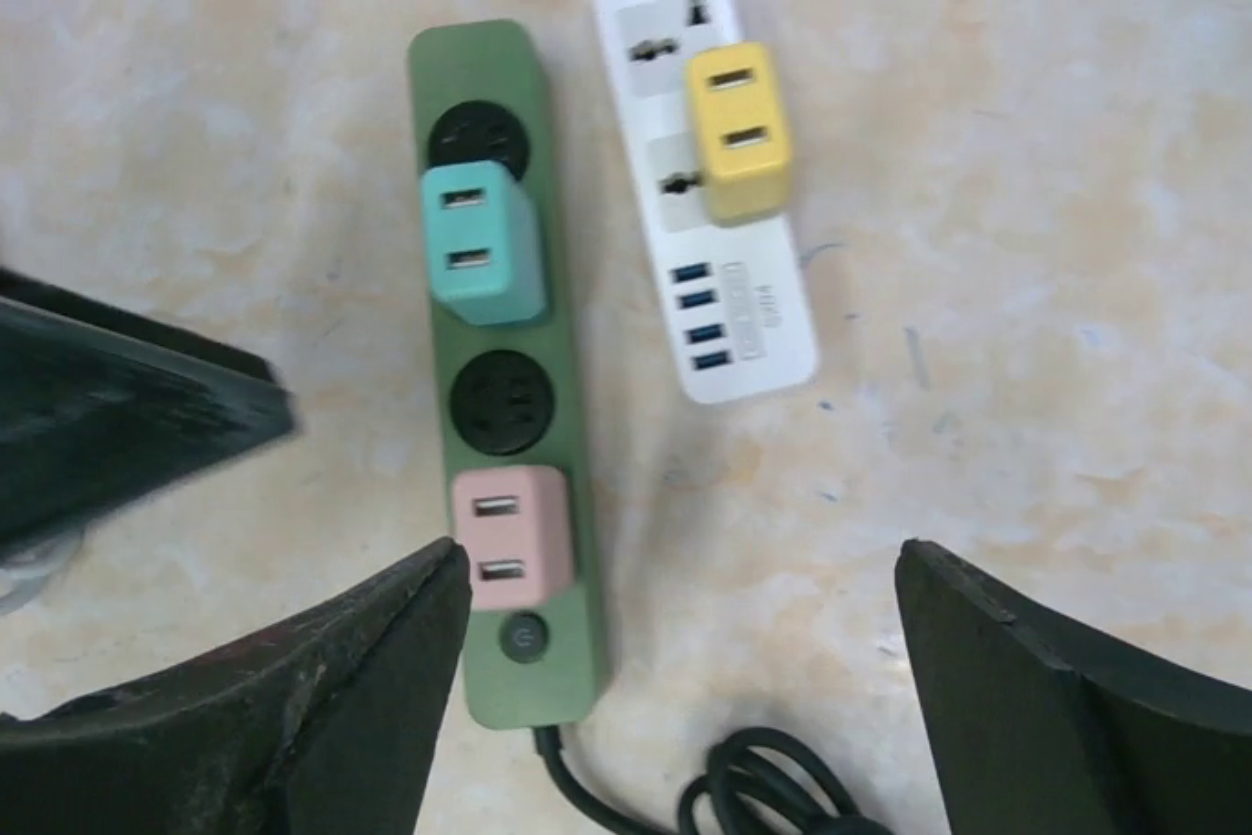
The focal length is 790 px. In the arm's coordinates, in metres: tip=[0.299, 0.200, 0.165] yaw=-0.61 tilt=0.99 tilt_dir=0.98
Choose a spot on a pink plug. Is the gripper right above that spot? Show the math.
Pink plug: at (511, 533)
Spot straight below the gripper: (708, 544)
Error right in the picture ~ -0.053 m
Error up in the picture ~ 0.003 m
Picture right, in the arm's axes = (cos(yaw), sin(yaw)) = (cos(-0.61), sin(-0.61)) = (0.820, -0.573)
Picture up, in the arm's axes = (-sin(yaw), cos(yaw)) = (0.573, 0.820)
Move = error right * picture right + error up * picture up = -0.053 * (0.820, -0.573) + 0.003 * (0.573, 0.820) = (-0.042, 0.033) m
Target = tip + move = (0.299, 0.200) + (-0.042, 0.033) = (0.257, 0.233) m
Distance to move = sqrt((-0.042)**2 + 0.033**2) = 0.053 m
Lined up (within 0.02 m)? 0.053 >= 0.02, so no
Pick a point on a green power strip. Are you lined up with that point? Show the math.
Green power strip: at (574, 456)
Spot straight below the gripper: (708, 544)
Error right in the picture ~ -0.044 m
Error up in the picture ~ 0.030 m
Picture right, in the arm's axes = (cos(yaw), sin(yaw)) = (cos(-0.61), sin(-0.61)) = (0.820, -0.573)
Picture up, in the arm's axes = (-sin(yaw), cos(yaw)) = (0.573, 0.820)
Move = error right * picture right + error up * picture up = -0.044 * (0.820, -0.573) + 0.030 * (0.573, 0.820) = (-0.019, 0.050) m
Target = tip + move = (0.299, 0.200) + (-0.019, 0.050) = (0.280, 0.250) m
Distance to move = sqrt((-0.019)**2 + 0.050**2) = 0.053 m
Lined up (within 0.02 m)? 0.053 >= 0.02, so no
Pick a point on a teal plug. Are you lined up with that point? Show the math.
Teal plug: at (480, 243)
Spot straight below the gripper: (708, 544)
Error right in the picture ~ -0.063 m
Error up in the picture ~ 0.087 m
Picture right, in the arm's axes = (cos(yaw), sin(yaw)) = (cos(-0.61), sin(-0.61)) = (0.820, -0.573)
Picture up, in the arm's axes = (-sin(yaw), cos(yaw)) = (0.573, 0.820)
Move = error right * picture right + error up * picture up = -0.063 * (0.820, -0.573) + 0.087 * (0.573, 0.820) = (-0.002, 0.107) m
Target = tip + move = (0.299, 0.200) + (-0.002, 0.107) = (0.297, 0.307) m
Distance to move = sqrt((-0.002)**2 + 0.107**2) = 0.107 m
Lined up (within 0.02 m)? 0.107 >= 0.02, so no
